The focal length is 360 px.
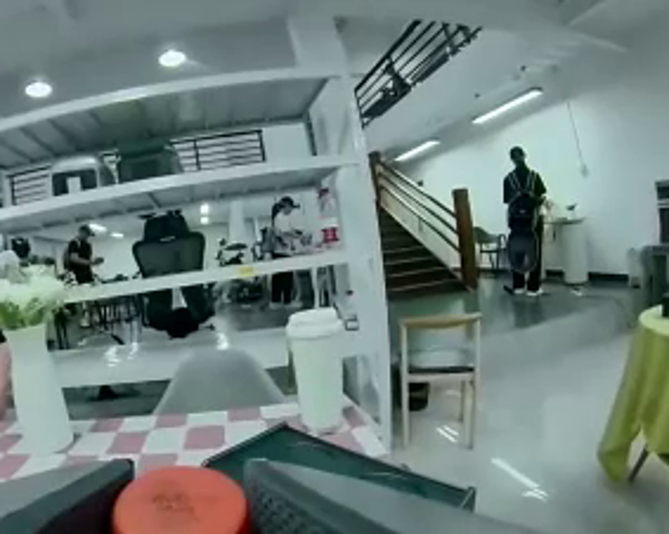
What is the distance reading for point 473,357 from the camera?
1.808 metres

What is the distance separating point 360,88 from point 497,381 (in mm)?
5997

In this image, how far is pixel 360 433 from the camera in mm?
568

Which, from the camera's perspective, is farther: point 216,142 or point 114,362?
point 216,142

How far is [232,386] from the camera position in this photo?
0.952 meters

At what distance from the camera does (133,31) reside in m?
1.822

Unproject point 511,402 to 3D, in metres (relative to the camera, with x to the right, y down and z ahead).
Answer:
(1.178, 0.829, 2.289)

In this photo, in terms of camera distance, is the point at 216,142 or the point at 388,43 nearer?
the point at 388,43

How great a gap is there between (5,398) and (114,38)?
223.8cm

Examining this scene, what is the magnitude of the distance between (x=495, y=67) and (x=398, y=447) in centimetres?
434.6

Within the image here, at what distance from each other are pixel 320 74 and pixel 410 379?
151.9 cm

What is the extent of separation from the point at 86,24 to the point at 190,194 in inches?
57.31

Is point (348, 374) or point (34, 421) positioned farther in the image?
point (348, 374)

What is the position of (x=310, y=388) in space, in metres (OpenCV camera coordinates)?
(-0.031, 0.193, 0.562)

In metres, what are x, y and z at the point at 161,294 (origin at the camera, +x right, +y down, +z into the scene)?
(-1.181, 0.188, 2.274)

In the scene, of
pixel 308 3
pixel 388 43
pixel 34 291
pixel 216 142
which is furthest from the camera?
pixel 216 142

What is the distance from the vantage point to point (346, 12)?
7.593 ft

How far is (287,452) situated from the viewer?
0.390m

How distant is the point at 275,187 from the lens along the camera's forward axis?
6.612 feet

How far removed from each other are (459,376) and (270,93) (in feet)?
5.483

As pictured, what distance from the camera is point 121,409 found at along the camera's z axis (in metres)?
1.736

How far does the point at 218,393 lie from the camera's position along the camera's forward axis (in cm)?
92.4

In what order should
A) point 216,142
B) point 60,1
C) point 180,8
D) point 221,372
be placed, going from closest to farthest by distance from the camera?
point 221,372 < point 60,1 < point 180,8 < point 216,142
